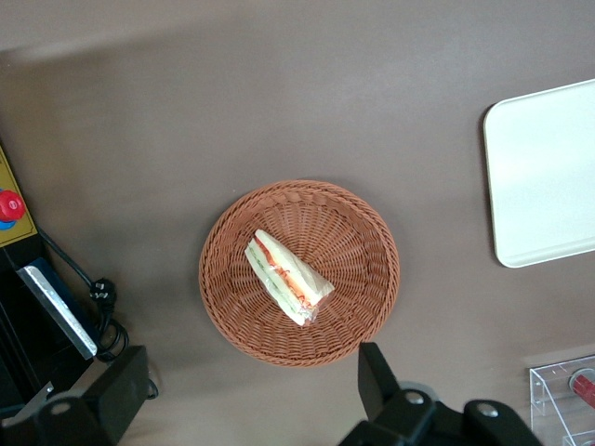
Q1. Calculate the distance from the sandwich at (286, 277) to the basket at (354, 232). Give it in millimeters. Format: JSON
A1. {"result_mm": 139}

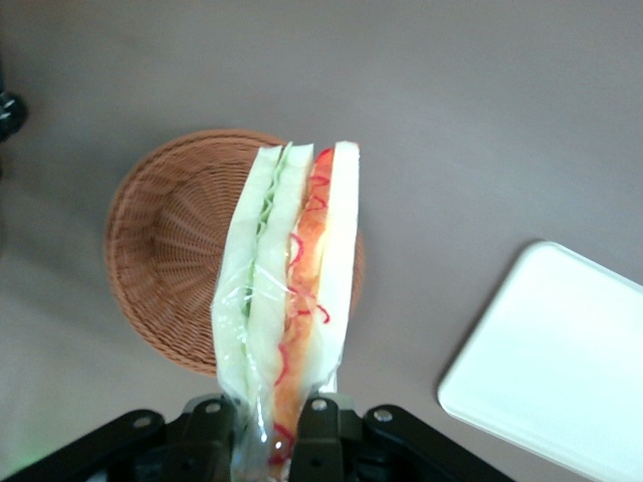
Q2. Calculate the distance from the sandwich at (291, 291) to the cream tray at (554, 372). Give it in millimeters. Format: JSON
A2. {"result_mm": 517}

